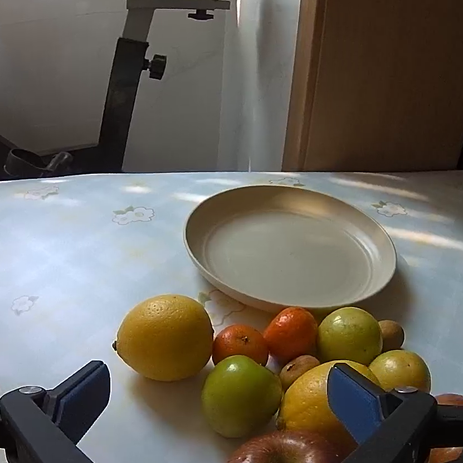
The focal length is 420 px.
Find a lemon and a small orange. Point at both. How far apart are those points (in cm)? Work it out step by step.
Lemon: pixel (164, 339), depth ~ 24.3 cm
Small orange: pixel (291, 336), depth ~ 27.3 cm
Offset across the image ~ 8.1 cm
Depth offset = 27.3 - 24.3 = 3.0 cm
Total distance = sqrt(offset across the image**2 + depth offset**2) = sqrt(8.1**2 + 3.0**2) = 8.6 cm
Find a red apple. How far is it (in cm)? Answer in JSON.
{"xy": [281, 457], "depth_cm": 18.0}
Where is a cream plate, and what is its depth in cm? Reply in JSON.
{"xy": [275, 248], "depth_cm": 39.3}
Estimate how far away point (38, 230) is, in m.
0.412
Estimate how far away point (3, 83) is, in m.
0.943
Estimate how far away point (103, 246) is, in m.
0.394
